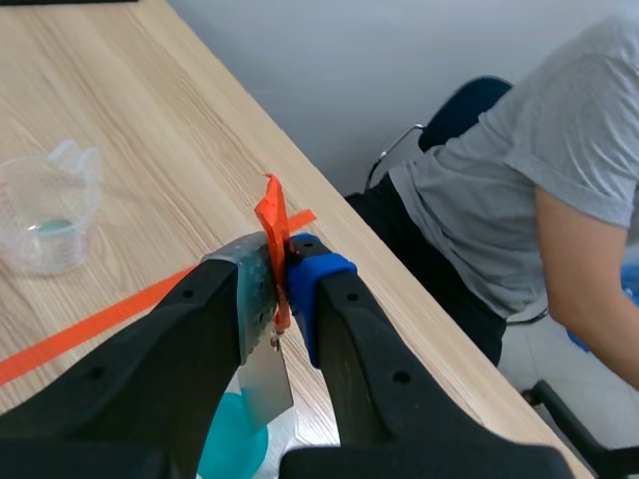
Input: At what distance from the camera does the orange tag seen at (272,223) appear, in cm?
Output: Estimated at 11.6 cm.
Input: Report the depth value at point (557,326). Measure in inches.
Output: Point (557,326) sits about 63.3 in away.
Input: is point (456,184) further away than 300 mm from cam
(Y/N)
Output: Y.
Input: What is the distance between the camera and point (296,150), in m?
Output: Its depth is about 0.622 m.
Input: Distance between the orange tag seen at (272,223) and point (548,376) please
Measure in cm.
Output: About 166.9 cm apart.
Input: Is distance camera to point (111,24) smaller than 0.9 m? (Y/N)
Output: Y.
